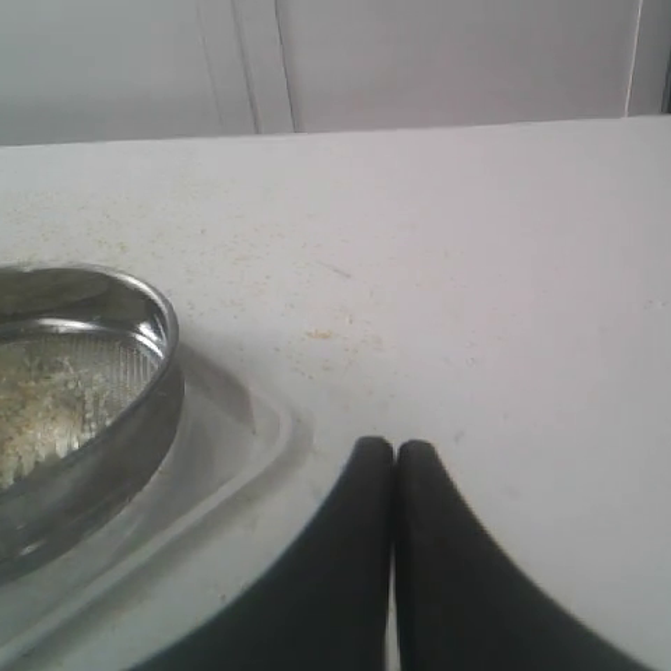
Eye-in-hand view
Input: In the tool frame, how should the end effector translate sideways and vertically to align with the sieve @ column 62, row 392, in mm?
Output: Left by 173 mm / down by 99 mm
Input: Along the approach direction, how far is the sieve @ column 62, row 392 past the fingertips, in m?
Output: 0.229 m
